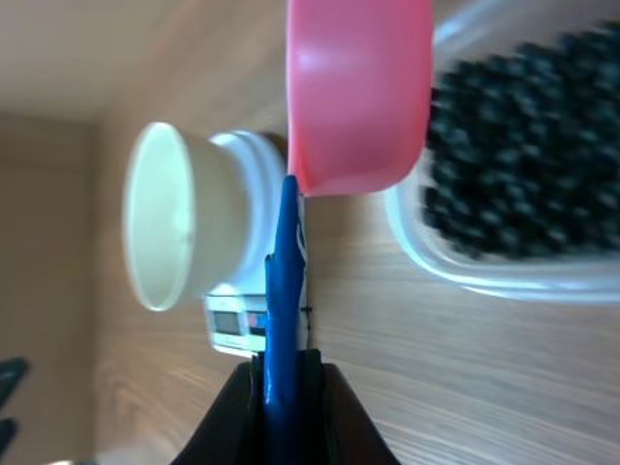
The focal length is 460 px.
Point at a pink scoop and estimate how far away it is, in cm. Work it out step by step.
Position in the image: (359, 58)
Endpoints: (288, 80), (430, 80)
Span in the image = 430 - 288 = 142 px
Real span ≈ 3.4 cm
Depth = focal length · real span / span in the image = 460 · 3.4 / 142 = 11.0 cm
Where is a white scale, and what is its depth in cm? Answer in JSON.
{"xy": [236, 298], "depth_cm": 45.0}
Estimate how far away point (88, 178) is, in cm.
111.6
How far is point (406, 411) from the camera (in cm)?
30.5
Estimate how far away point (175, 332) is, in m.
0.640
